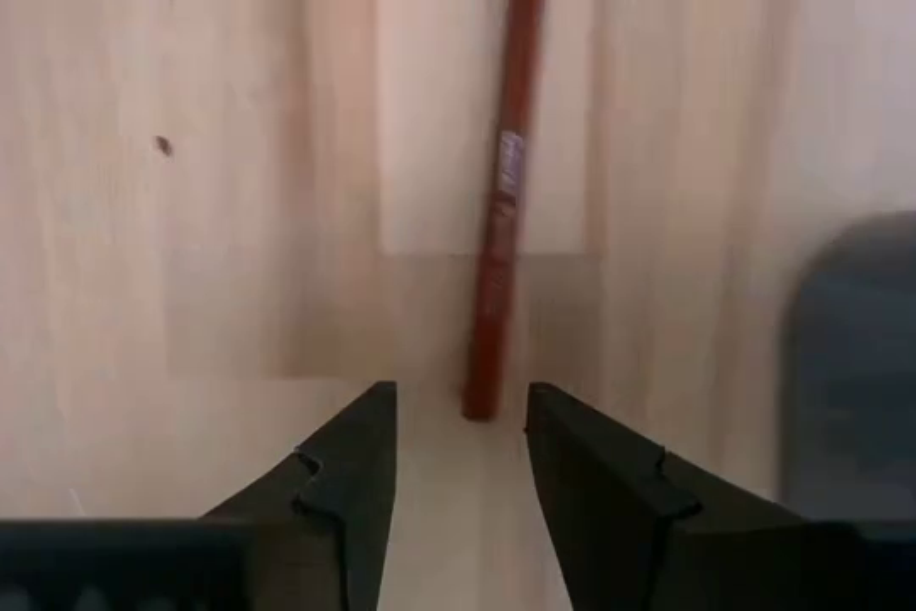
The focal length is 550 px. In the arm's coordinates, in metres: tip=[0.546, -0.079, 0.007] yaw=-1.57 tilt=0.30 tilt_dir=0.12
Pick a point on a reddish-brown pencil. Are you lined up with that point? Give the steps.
Reddish-brown pencil: pixel (497, 221)
Spot straight below the gripper: (467, 402)
Error right in the picture ≈ 0.005 m
Error up in the picture ≈ 0.036 m
Picture right, in the arm's axes = (cos(yaw), sin(yaw)) = (cos(-1.57), sin(-1.57)) = (0.001, -1.000)
Picture up, in the arm's axes = (-sin(yaw), cos(yaw)) = (1.000, 0.001)
Move = error right · picture right + error up · picture up = 0.005 · (0.001, -1.000) + 0.036 · (1.000, 0.001) = (0.036, -0.005) m
Target = tip + move = (0.546, -0.079) + (0.036, -0.005) = (0.582, -0.084) m
Distance to move = √(0.036² + (-0.005)²) = 0.036 m
Lined up (within 0.02 m)? 0.036 ≥ 0.02, so no
